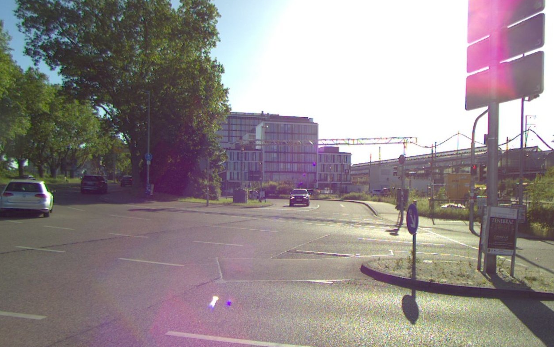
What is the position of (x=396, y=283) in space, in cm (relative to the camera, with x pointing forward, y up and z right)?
(731, -180, 204)

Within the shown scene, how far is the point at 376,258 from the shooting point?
9231 millimetres

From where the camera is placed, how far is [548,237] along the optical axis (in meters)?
18.4

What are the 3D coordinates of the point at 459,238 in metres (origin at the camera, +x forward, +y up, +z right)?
(15.69, -2.28, 6.67)

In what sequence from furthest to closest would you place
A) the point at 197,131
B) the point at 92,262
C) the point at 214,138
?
the point at 214,138 > the point at 197,131 > the point at 92,262

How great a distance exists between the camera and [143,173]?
43978 mm

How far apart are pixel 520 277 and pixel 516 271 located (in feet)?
2.40

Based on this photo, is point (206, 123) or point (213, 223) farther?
point (206, 123)

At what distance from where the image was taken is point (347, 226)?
746 inches

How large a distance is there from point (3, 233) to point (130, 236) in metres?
3.12

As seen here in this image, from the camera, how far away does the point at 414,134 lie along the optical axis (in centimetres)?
3655

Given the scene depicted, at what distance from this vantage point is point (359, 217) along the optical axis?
25.5m

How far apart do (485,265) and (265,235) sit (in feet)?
22.5

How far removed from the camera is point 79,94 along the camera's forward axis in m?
43.8

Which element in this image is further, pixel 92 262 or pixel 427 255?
pixel 427 255

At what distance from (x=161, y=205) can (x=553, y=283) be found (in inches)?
968

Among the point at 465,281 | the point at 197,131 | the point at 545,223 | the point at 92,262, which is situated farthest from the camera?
the point at 197,131

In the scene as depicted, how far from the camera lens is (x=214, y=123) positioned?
54.3 metres

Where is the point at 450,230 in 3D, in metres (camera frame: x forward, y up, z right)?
(19.76, -2.51, 7.98)

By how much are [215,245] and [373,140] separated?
2866 cm

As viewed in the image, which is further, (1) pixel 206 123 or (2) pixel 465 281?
(1) pixel 206 123

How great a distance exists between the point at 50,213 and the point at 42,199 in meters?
2.40

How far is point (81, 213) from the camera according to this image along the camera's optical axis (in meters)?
19.5
